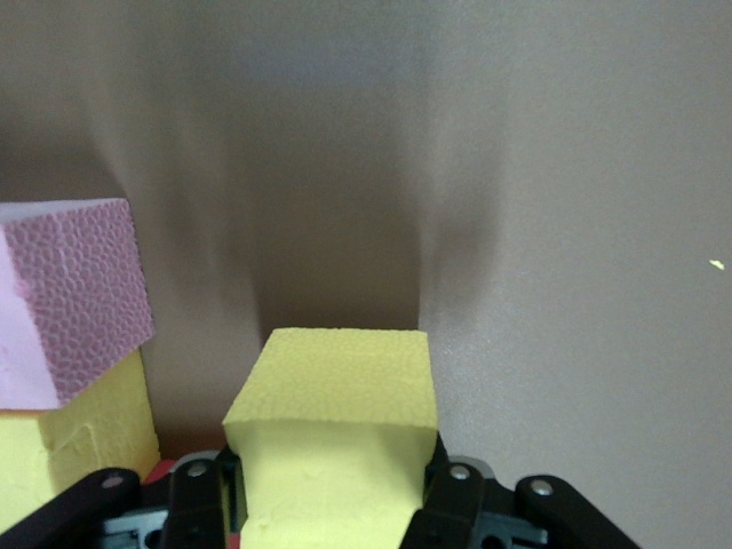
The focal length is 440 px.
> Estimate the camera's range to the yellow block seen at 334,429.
about 11.8 centimetres
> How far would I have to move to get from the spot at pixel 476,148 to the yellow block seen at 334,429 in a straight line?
about 11.0 centimetres
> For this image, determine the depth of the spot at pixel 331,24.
about 15.4 centimetres
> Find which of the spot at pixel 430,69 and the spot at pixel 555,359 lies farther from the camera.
the spot at pixel 555,359
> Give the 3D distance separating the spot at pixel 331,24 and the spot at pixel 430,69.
about 3.8 centimetres
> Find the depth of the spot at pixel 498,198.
about 16.7 centimetres
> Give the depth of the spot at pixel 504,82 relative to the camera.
about 15.6 centimetres
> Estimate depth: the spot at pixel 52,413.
about 14.6 centimetres
